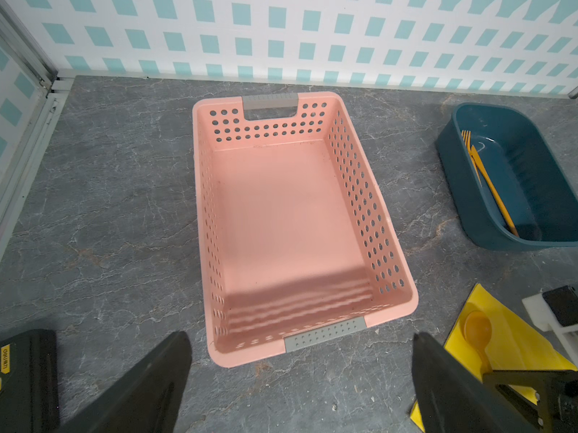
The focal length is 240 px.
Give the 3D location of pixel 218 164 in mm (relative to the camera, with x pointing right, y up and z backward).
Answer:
(-108, 77, -383)

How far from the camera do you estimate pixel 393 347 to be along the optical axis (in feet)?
0.999

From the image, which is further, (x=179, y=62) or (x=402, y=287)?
(x=179, y=62)

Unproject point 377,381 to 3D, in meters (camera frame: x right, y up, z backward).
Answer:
(0.107, -0.184, -0.289)

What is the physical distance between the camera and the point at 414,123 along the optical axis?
1.528 feet

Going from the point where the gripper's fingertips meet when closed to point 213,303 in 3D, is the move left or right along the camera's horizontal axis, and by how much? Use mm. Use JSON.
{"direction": "left", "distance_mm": 76}

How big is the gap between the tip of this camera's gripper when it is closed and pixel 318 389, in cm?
23.3

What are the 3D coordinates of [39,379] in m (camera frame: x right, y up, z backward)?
(-0.238, -0.146, -0.249)

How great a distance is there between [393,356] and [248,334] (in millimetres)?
181

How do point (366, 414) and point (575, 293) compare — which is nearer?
point (575, 293)

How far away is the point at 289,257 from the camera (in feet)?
1.101

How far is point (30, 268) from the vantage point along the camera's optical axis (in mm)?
307

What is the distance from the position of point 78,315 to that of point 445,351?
0.367 m

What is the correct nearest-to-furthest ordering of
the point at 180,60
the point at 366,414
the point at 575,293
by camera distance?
the point at 575,293 → the point at 366,414 → the point at 180,60

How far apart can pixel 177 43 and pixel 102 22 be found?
112 mm

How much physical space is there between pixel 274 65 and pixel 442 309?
49.7 centimetres

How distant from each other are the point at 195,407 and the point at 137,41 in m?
0.532

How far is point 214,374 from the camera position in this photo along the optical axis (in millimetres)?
279

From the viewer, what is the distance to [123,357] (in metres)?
0.280

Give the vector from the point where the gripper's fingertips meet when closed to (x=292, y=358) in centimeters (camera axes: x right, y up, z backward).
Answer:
(0.1, -10.8, -19.6)

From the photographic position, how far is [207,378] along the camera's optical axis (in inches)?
10.93

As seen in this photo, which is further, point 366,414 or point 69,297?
point 69,297

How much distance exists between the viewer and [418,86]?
1.799 feet

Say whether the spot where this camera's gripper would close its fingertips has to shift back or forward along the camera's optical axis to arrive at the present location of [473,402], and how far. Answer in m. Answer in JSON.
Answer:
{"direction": "back", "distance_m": 0.035}

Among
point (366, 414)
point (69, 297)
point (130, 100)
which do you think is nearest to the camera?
point (366, 414)

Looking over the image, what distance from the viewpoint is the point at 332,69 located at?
1.640 feet

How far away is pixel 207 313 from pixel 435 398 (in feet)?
0.628
